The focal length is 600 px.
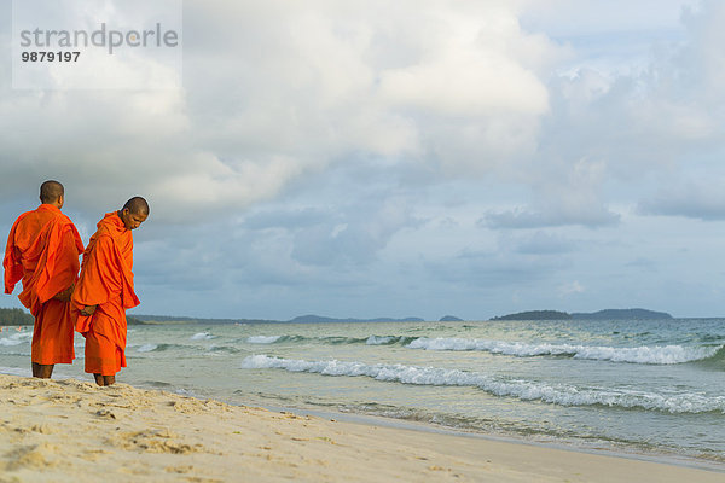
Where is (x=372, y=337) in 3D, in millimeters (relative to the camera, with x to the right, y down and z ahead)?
(593, 5550, 34594)

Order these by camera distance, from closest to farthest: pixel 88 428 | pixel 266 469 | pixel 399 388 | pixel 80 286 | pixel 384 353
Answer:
pixel 266 469 → pixel 88 428 → pixel 80 286 → pixel 399 388 → pixel 384 353

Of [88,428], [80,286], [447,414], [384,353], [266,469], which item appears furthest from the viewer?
[384,353]

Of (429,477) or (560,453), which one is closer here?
(429,477)

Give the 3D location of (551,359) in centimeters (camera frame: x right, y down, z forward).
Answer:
(626, 390, 1981)

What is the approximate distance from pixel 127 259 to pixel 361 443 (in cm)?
323

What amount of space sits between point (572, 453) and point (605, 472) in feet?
3.29

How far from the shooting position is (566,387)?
1138 cm

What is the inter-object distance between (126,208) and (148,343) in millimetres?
32590

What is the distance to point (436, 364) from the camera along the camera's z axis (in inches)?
685

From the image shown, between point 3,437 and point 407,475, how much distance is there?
243 centimetres

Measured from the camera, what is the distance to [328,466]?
366 centimetres

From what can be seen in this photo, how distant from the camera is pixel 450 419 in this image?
864 centimetres

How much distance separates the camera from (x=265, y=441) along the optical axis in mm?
4262

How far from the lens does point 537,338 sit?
32.1 meters

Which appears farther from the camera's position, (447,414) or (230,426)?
(447,414)

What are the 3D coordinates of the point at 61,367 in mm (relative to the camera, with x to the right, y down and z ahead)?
(-8268, 3463, 16422)

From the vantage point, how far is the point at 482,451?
5961 mm

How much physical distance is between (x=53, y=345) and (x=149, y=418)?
2525mm

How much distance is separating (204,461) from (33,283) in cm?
392

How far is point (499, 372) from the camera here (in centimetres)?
1491

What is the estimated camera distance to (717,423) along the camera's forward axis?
27.0 ft

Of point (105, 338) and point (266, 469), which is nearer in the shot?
point (266, 469)
